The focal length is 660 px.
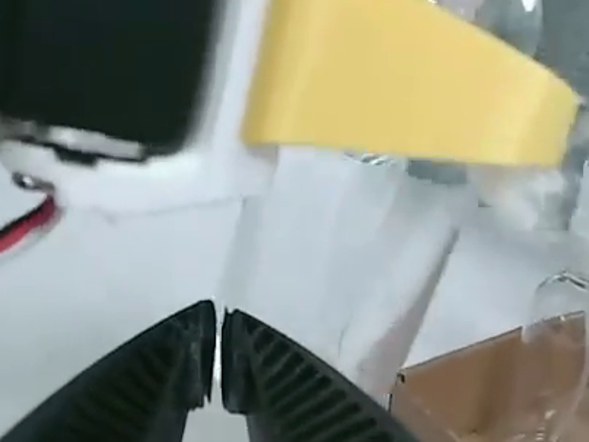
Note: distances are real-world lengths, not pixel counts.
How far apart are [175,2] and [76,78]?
0.047 feet

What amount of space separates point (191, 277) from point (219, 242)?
0.171 feet

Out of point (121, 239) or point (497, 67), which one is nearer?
point (497, 67)

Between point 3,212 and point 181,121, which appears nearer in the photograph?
point 181,121

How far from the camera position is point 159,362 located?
113mm

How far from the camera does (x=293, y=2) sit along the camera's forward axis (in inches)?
3.00

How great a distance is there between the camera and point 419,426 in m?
0.268

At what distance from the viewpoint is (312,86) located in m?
0.080

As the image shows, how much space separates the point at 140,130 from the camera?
0.258ft

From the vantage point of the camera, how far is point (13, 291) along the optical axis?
0.416m

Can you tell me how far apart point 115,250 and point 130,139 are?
405 millimetres

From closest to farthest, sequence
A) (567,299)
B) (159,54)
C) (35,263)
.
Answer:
(159,54) → (567,299) → (35,263)

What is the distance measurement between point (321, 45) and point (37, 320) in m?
0.357

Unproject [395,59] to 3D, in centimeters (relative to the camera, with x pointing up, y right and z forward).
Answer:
(2.0, 1.3, 8.3)

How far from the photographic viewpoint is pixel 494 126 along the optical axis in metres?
0.096

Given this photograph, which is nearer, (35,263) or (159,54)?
(159,54)

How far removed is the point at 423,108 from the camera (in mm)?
88

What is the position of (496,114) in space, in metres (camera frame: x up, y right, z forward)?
(0.015, 0.029, 0.095)

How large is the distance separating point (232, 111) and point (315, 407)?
4.9 cm

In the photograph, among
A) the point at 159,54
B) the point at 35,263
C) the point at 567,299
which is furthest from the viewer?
the point at 35,263

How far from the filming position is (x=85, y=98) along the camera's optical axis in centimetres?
7.5

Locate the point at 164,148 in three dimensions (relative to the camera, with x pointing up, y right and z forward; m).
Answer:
(0.009, -0.016, 0.081)

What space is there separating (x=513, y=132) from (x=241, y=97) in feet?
0.139
